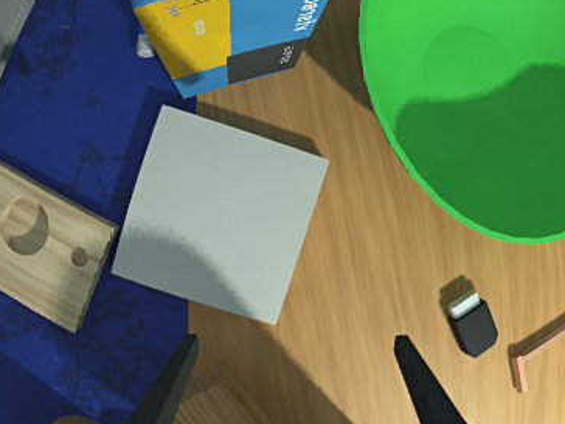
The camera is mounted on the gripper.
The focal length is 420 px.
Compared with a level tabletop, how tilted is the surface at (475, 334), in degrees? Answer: ~0°.
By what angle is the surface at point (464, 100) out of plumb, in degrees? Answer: ~90°.
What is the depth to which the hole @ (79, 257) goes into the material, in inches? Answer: ~0.2 inches.
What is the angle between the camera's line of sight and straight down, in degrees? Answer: ~7°.
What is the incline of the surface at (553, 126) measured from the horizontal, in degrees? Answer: ~39°.
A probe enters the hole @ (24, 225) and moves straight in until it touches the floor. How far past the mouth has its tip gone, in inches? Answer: ~0.3 inches.
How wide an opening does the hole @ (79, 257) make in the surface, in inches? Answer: ~0.4 inches.
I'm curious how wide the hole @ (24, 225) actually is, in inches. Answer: ~1.2 inches.
